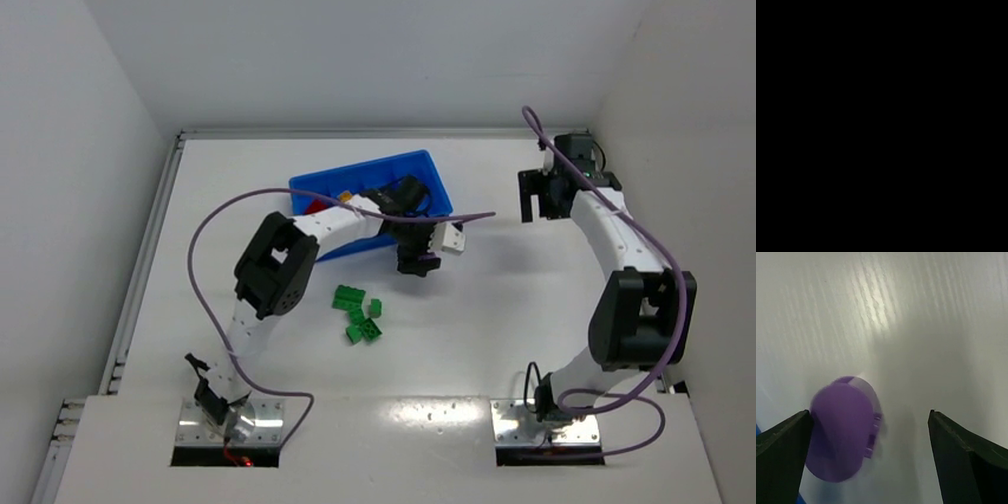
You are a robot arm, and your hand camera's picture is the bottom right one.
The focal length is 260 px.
[request] Estimate the actual length of the purple brick near (840, 438). Tell me briefly.
[reply] Probably 0.067 m.
[request] Find the true width of the purple brick near (840, 438). Tell me briefly.
[reply] Around 0.040 m, I'd say.
[request] Give me the range from the camera to the purple brick near (840, 438). Answer in a sentence.
[reply] It's 0.152 m away.
[request] Measure how far the worktop near (983, 307) and the purple brick near (840, 438) are from each other. Answer in a sentence.
[reply] It's about 0.121 m.
